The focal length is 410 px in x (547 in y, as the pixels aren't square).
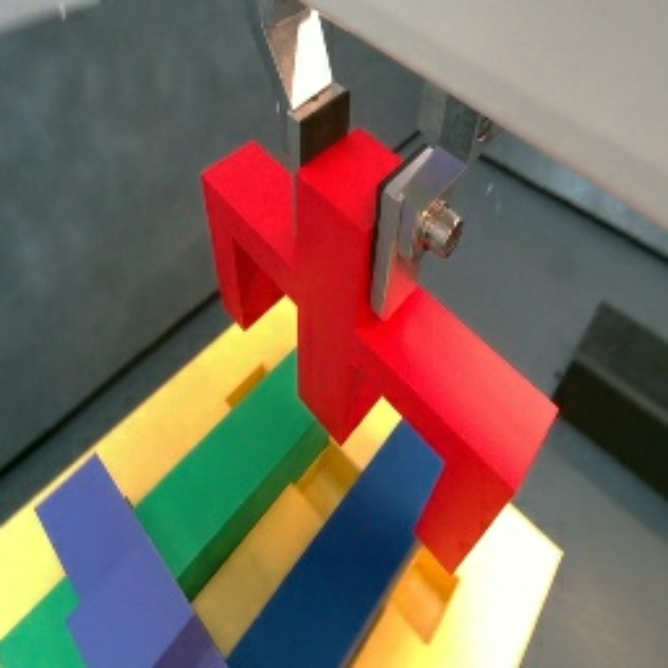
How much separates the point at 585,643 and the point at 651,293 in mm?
298

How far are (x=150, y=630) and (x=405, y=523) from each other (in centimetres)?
11.8

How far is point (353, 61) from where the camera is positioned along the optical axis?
0.50 m

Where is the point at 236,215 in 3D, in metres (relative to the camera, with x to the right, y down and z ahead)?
(-0.038, -0.038, 0.172)

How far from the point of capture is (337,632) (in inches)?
6.87

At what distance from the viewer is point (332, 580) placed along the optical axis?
0.608 feet

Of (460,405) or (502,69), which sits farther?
(460,405)

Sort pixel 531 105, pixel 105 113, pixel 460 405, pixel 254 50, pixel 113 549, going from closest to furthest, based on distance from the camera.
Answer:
pixel 531 105 → pixel 460 405 → pixel 113 549 → pixel 105 113 → pixel 254 50

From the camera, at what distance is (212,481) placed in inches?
8.19

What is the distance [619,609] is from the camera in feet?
0.85

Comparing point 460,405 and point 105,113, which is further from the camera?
point 105,113

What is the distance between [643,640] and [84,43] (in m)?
0.51

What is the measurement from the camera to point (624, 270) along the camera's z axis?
0.43 m

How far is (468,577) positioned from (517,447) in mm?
115

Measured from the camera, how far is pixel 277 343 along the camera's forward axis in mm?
293

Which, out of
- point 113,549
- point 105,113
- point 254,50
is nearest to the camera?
point 113,549

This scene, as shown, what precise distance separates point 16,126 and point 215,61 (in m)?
0.17

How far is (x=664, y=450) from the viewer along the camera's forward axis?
0.28 meters

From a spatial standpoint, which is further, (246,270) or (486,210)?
(486,210)

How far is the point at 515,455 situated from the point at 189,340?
0.30 m

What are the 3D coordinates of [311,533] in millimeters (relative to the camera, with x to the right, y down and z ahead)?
(-8, 81, 224)

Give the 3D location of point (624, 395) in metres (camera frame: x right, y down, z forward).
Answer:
(0.213, 0.031, 0.288)

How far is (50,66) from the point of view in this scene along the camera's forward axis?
0.31 m
